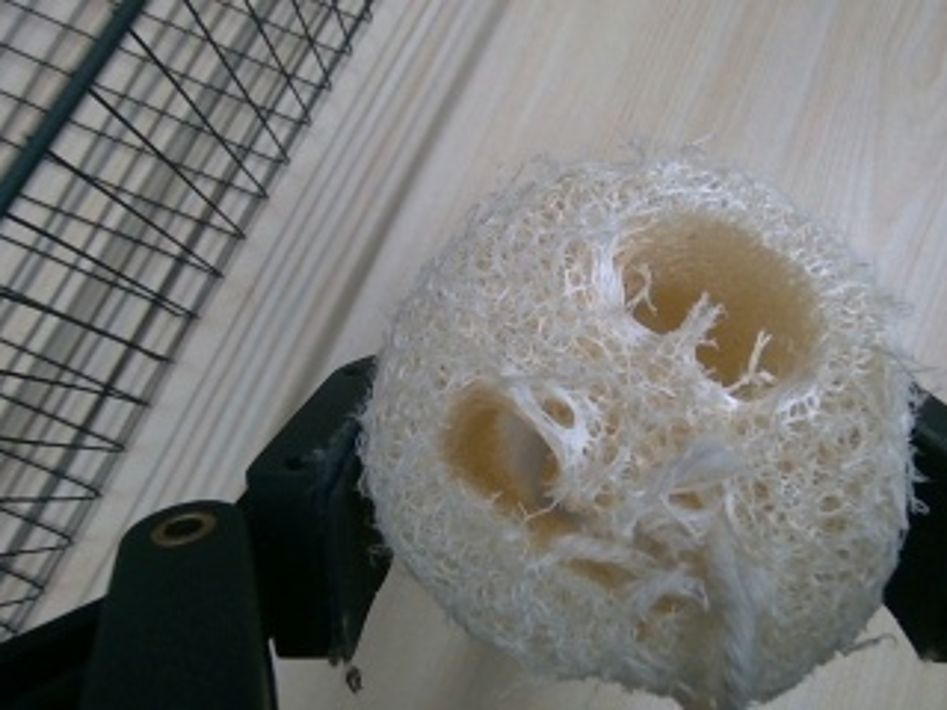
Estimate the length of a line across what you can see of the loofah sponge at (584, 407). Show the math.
True span ≈ 5.9 cm
Endpoints: (379, 361), (911, 481)
Span in pixels = √((911 − 379)² + (481 − 361)²) = 545 px
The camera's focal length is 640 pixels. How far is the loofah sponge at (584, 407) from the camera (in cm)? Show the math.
Depth = focal length × true span ÷ span in pixels = 640 × 5.9 ÷ 545 = 6.9 cm
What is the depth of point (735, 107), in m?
0.207
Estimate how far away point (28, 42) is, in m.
0.193
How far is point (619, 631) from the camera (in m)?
0.062
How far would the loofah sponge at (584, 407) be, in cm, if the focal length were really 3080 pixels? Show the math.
Depth = focal length × true span ÷ span in pixels = 3080 × 5.9 ÷ 545 = 33.3 cm
